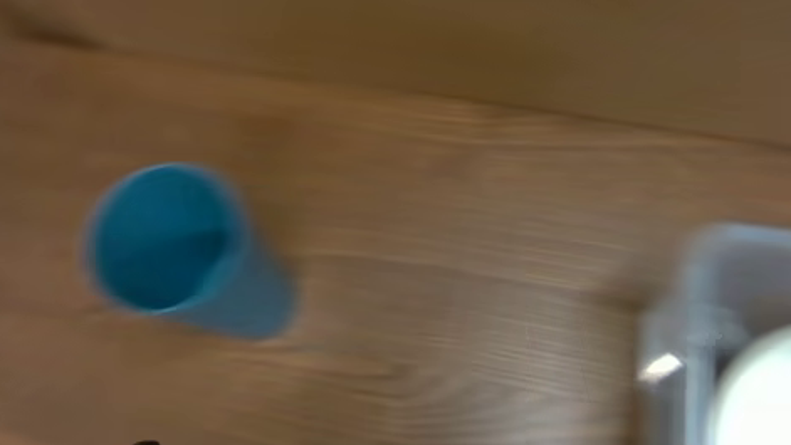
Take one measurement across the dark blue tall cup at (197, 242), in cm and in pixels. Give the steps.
Actual size ≈ 8.8 cm
Edge pixels: (179, 320), (214, 177)
Apparent size = √((214 - 179)² + (320 - 177)²) = 147 px
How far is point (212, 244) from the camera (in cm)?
42.7
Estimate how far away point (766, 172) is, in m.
0.48
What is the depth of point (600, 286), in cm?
46.0
